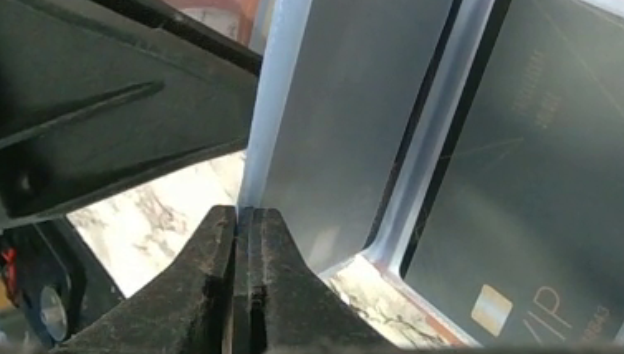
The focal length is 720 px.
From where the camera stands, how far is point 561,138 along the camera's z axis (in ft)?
0.51

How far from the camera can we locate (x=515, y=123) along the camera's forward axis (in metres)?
0.16

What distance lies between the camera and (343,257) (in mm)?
189

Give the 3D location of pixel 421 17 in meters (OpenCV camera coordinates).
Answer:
(0.023, -0.034, 0.153)

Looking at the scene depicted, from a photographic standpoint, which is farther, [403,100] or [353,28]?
[403,100]

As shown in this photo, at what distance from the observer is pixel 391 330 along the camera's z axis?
21.5 cm

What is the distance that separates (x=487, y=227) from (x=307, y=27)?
7.2 cm

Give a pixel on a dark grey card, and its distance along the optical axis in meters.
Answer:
[356,103], 0.154 meters

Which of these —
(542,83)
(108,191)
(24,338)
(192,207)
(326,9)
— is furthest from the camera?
(24,338)

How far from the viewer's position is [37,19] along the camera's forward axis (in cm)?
16.8

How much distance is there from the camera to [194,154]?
0.19 m

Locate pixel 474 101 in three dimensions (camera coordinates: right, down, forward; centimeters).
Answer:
(3.7, -1.8, 16.7)

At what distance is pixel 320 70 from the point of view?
138mm

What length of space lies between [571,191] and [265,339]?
3.81 inches

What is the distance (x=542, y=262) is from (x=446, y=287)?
0.03 m

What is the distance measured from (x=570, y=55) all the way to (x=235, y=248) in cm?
8.0

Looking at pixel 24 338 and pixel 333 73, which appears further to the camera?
pixel 24 338

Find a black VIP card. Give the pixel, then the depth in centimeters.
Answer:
[580,161], 15.3 centimeters

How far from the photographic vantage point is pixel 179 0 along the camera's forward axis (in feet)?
0.81
